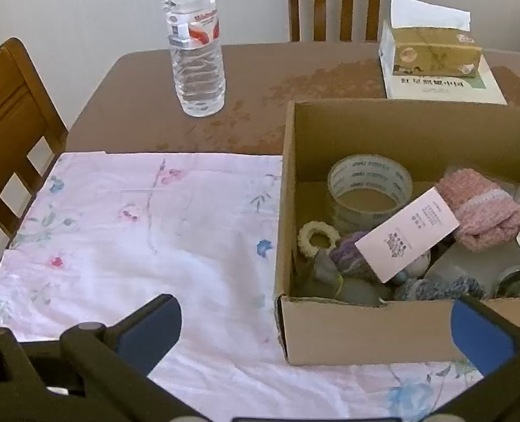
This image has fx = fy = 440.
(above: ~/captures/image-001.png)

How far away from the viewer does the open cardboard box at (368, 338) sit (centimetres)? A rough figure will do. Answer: 28 centimetres.
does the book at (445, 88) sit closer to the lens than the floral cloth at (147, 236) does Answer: No.
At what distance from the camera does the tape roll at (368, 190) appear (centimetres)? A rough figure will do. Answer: 45 centimetres.
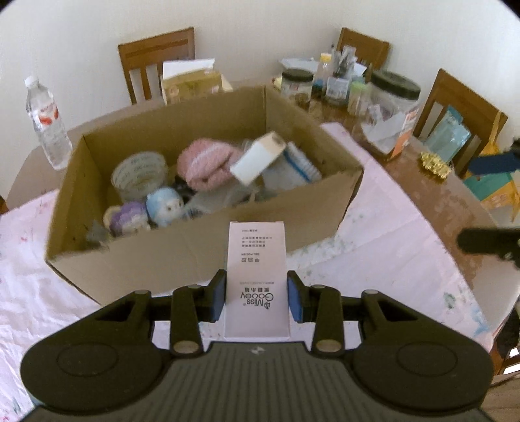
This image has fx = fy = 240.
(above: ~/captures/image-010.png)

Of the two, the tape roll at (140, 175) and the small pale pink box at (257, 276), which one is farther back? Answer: The tape roll.
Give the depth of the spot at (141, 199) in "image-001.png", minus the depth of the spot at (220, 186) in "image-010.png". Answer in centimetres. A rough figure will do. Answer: 20 centimetres.
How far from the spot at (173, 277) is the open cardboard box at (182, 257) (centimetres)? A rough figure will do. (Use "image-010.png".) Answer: 4 centimetres.
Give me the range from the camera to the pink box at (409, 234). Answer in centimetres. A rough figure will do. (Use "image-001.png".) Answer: 32 centimetres.
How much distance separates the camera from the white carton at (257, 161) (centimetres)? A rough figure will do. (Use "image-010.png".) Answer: 22 centimetres.
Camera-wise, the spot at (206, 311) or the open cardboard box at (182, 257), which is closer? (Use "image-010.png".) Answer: The spot at (206, 311).
